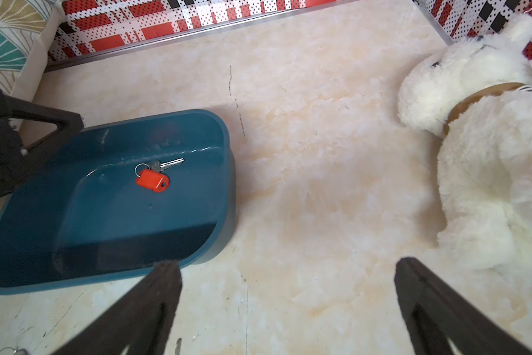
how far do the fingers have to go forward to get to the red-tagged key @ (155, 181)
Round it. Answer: 19 cm.
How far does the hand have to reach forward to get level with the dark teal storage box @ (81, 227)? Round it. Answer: 16 cm more.
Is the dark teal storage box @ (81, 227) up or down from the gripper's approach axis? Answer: The gripper should go down.
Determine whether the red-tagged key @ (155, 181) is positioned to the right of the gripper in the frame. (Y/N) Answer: N.
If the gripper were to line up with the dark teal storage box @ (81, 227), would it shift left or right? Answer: That's left.
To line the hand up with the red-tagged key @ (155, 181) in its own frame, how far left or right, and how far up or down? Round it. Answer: The gripper should go 17 cm left and 9 cm down.
